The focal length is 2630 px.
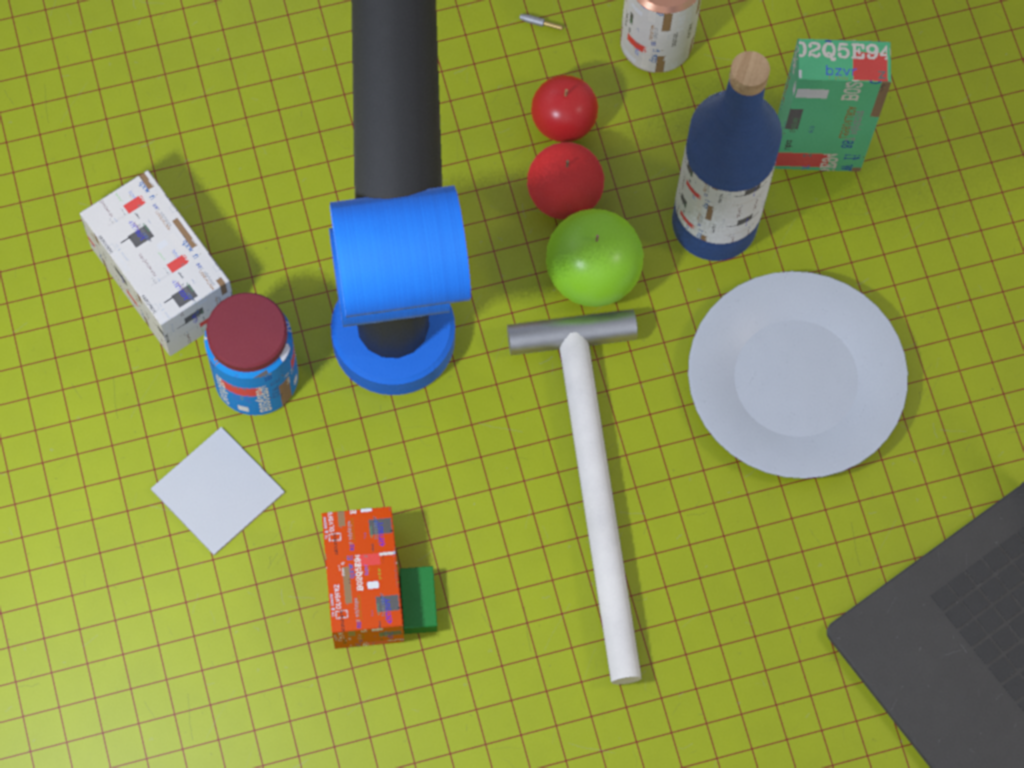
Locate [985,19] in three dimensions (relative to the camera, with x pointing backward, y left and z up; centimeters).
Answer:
(-239.9, -43.2, 33.3)

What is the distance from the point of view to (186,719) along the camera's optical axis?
85.33 inches

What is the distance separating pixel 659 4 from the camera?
226.1cm

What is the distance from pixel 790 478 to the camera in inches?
88.50

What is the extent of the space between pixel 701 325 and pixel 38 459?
1.904 ft

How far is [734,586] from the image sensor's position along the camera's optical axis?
87.19 inches

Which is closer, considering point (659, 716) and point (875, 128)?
point (659, 716)

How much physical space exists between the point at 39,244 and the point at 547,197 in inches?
17.63

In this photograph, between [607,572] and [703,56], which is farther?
[703,56]

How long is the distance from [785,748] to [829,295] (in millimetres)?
400

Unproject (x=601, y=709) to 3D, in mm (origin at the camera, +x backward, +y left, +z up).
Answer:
(-2177, -74, -270)

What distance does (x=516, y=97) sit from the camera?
2.364 m

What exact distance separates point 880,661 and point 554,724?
276 mm

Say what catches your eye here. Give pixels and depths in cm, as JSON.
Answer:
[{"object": "block", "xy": [418, 600], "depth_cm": 218.3}, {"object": "tile", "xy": [217, 491], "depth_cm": 222.8}]

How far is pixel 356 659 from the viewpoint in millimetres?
2187

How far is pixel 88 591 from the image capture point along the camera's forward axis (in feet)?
7.225

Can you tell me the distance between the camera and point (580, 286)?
2241mm
